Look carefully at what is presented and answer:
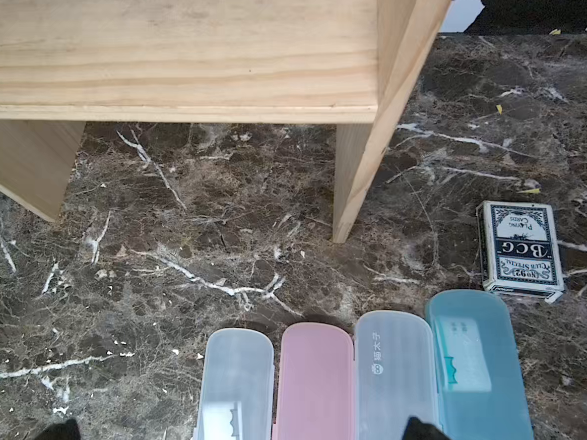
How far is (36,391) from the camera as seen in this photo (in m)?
0.331

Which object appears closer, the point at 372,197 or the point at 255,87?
the point at 255,87

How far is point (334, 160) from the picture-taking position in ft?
1.507

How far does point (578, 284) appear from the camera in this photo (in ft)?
1.325

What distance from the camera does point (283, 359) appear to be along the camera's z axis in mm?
349

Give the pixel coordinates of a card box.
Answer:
(520,249)

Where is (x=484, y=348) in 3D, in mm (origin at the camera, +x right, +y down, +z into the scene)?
(184, 120, 359)

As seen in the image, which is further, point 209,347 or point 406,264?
point 406,264

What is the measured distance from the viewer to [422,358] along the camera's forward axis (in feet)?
1.157

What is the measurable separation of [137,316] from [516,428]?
39.7 cm

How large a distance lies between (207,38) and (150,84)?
5.3 cm

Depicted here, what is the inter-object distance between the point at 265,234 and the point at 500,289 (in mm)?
256

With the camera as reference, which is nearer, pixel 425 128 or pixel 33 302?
pixel 33 302

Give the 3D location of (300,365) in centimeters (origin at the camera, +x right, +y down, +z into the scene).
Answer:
(0.6, 14.3, 34.7)

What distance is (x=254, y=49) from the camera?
0.242 m

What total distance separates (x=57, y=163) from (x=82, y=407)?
0.296 metres

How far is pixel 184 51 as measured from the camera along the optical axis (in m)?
0.242

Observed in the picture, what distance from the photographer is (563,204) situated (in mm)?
439
